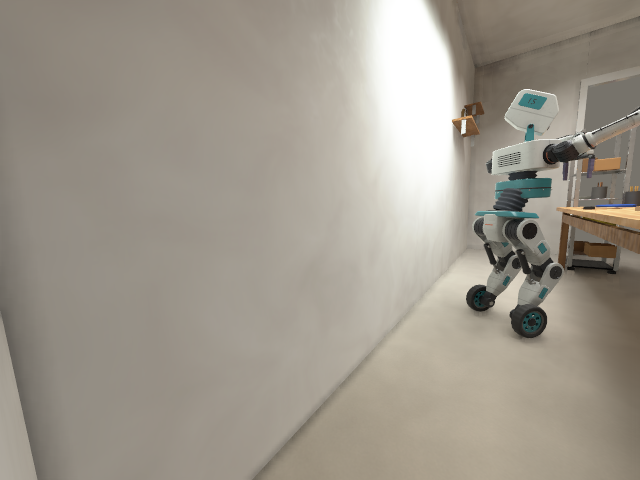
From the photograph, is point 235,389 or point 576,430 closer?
point 235,389

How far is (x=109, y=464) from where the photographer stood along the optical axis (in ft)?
1.590

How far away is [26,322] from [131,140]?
0.354 m

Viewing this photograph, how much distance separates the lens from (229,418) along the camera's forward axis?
0.697 meters

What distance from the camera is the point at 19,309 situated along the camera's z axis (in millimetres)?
384

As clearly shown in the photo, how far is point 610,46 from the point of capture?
3197 mm

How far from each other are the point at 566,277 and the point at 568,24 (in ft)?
10.625

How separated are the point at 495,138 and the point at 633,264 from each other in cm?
243.3

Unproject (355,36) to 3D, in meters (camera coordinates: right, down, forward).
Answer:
(0.161, -0.924, 1.113)

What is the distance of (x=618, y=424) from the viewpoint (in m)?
0.921

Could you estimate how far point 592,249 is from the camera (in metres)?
2.718

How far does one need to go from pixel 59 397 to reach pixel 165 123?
0.547 m

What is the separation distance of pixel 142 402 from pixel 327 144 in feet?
3.154

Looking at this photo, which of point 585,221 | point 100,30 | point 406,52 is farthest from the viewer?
point 585,221

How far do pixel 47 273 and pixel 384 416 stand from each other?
1.132 metres

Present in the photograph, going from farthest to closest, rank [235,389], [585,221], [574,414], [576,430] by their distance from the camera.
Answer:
[585,221]
[574,414]
[576,430]
[235,389]

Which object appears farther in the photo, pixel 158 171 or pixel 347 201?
pixel 347 201

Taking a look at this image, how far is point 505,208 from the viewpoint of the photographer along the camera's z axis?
1.554 m

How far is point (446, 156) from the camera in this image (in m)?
2.743

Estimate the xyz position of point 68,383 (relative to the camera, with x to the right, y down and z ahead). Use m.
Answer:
(-0.443, 0.253, 0.432)

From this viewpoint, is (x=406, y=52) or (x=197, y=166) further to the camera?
(x=406, y=52)

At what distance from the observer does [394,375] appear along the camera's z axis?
4.024ft

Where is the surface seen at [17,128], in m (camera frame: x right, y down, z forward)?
(-0.460, -0.170, 0.373)
